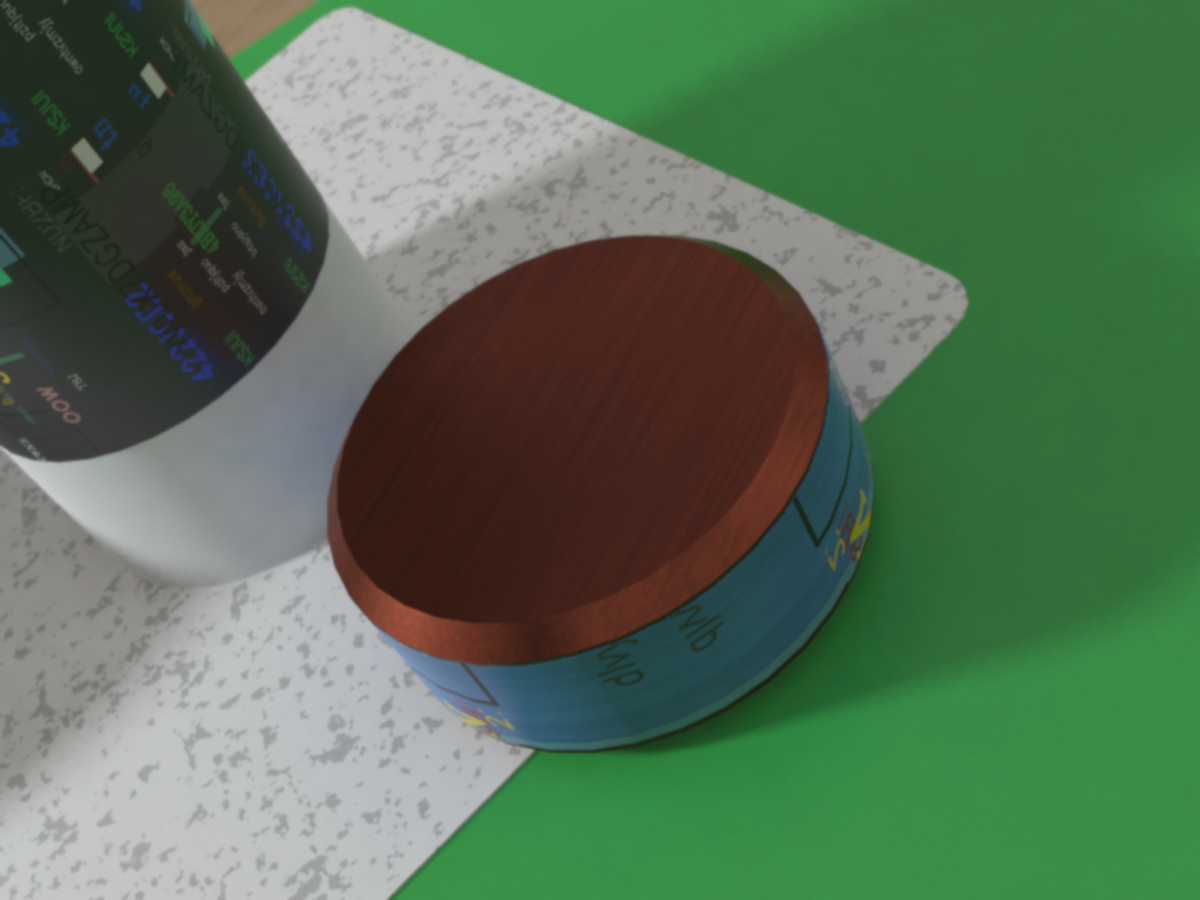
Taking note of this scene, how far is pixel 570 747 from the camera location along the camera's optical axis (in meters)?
0.253

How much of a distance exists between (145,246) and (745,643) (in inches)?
4.48

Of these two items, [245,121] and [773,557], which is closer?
[773,557]

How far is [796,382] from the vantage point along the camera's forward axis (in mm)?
243

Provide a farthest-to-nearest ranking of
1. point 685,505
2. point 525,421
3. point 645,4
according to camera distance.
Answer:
point 645,4 > point 525,421 > point 685,505

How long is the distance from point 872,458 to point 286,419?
0.103m

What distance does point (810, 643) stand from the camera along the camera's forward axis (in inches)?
10.10

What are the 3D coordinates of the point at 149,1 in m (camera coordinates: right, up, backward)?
(-0.071, 0.070, -0.260)

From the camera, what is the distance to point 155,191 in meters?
0.262

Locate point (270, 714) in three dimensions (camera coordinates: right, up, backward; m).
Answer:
(-0.058, -0.046, -0.289)

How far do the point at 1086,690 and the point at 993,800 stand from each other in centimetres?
2.1

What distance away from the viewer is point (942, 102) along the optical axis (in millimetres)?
324

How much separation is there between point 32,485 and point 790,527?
19.3 centimetres

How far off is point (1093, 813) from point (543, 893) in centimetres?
8.0

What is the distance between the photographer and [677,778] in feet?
0.821

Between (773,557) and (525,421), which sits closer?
(773,557)

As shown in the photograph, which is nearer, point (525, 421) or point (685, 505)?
point (685, 505)

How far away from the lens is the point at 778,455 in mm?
236

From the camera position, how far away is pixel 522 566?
24.0 cm

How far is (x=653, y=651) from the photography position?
0.770 feet

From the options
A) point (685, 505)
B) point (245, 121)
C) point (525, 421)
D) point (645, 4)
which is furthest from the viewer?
point (645, 4)

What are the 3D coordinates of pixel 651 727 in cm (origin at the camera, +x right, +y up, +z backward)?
(0.8, -4.1, -24.7)

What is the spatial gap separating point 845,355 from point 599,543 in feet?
0.246
